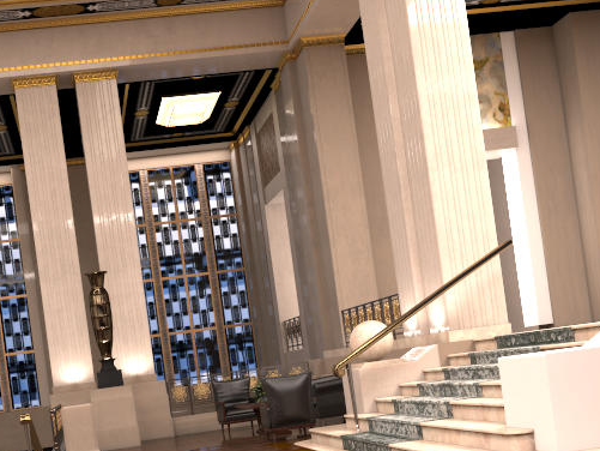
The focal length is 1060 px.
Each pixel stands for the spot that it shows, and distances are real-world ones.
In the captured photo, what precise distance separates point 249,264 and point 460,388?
1538 centimetres

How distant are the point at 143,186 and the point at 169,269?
2.09m

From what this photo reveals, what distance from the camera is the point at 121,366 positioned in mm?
17616

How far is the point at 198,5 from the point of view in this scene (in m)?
18.6

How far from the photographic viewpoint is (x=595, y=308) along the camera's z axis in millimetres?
19261

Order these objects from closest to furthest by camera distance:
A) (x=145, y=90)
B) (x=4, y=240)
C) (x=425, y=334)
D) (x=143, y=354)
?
1. (x=425, y=334)
2. (x=143, y=354)
3. (x=145, y=90)
4. (x=4, y=240)

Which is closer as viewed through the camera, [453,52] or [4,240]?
[453,52]

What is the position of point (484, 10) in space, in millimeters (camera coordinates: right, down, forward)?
(3099, -3603, 18944)

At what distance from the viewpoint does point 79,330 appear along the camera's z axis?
1757 cm

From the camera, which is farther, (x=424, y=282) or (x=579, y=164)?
(x=579, y=164)

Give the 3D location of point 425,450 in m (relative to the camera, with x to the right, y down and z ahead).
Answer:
(1.00, 1.78, 8.32)

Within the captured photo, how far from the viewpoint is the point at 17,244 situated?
24774 millimetres

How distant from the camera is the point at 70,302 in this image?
57.8ft

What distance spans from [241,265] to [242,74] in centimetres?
645

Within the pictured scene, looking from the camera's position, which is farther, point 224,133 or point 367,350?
point 224,133

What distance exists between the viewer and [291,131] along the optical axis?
19.3 m

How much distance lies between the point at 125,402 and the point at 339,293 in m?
4.14

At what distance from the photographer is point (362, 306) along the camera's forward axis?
1789 centimetres

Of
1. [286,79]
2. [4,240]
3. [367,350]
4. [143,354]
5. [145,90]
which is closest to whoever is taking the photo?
[367,350]

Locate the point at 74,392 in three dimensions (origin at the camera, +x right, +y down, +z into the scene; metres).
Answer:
(-3.74, 2.76, 17.13)

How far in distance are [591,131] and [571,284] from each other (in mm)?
2688

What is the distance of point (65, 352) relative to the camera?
1746 centimetres

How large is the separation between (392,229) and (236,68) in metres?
6.75
